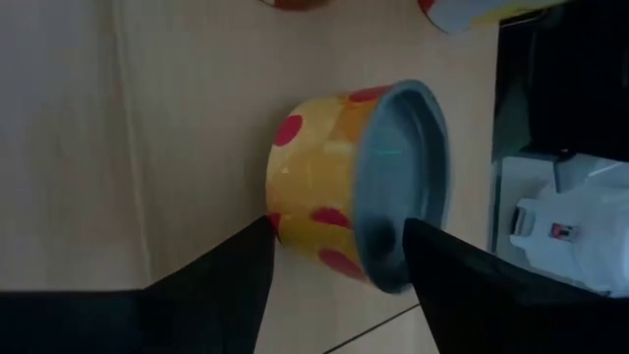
Operator: Estimate depth: pixel column 91, row 48. [millimetres]
Robot: 105
Operator: What's the z-distance of the side wall located at column 277, row 218 from the camera, in millimetres?
Robot: 105
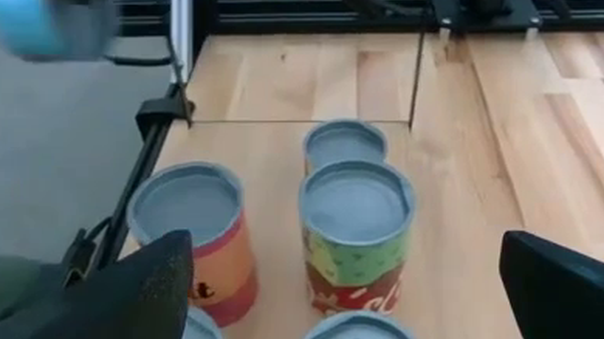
Operator: Estimate depth: the cans located at column 353, row 234. [millimetres]
Robot: 270
Operator: What's the z-distance of pixel column 116, row 89 from the camera, in millimetres?
Robot: 2024
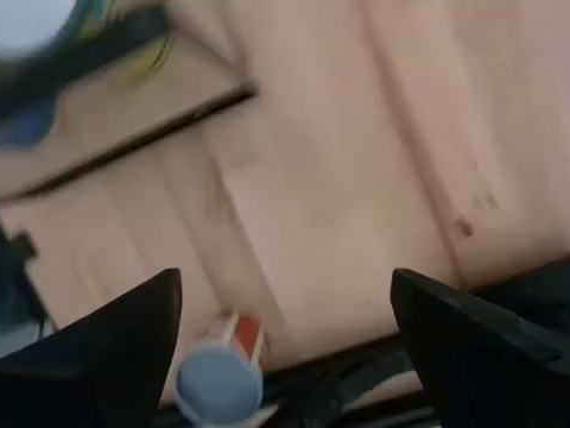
Operator: Estimate depth: the red-labelled can located at column 217, row 379. [millimetres]
Robot: 265
Operator: What's the z-distance of pixel column 230, row 63 from the camera, in millimetres?
Robot: 256
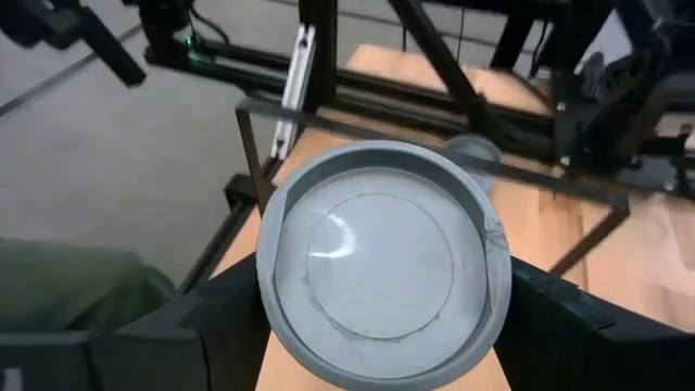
Operator: Estimate depth: the grey-topped can located at column 379, row 261. [millimetres]
Robot: 92
Operator: What's the z-distance of pixel column 607, row 308 from the camera, in millimetres?
Robot: 67
